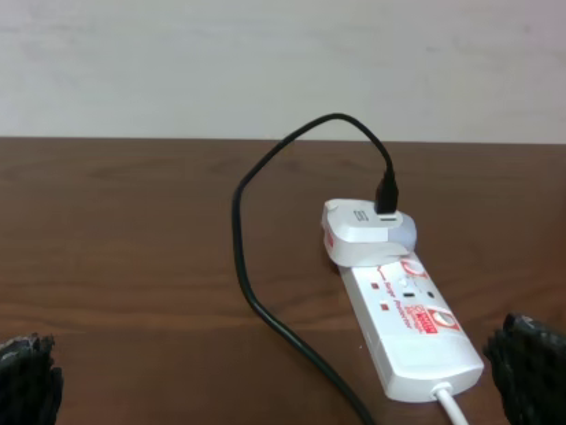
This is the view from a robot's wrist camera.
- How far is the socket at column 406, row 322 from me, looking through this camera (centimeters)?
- 30.6 cm
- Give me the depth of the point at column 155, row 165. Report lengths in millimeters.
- 524 mm
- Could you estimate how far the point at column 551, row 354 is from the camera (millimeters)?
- 79 mm
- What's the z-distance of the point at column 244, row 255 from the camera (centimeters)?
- 39.5 cm
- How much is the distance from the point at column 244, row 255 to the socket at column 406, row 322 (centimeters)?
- 15.2 cm
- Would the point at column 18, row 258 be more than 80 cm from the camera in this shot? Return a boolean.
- false
